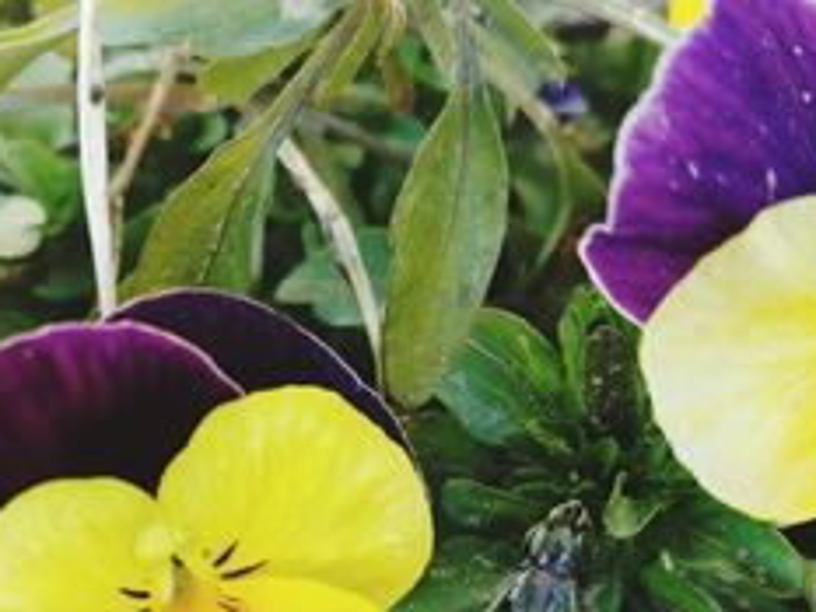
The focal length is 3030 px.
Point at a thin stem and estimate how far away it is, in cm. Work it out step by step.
Pixel: (337, 243)
Opposite edges: (292, 141), (379, 375)
Apparent span = sqrt((379 - 292)^2 + (375 - 141)^2) = 250 px
True span ≈ 1.8 cm
Depth = focal length * true span / apparent span = 3030 * 1.8 / 250 = 21.8 cm
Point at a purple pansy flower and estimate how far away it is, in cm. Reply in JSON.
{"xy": [162, 550], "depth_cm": 18.3}
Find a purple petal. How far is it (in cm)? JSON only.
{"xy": [29, 442], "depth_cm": 18.4}
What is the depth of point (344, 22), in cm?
21.1
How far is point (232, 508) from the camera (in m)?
0.185
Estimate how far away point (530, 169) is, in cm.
25.9
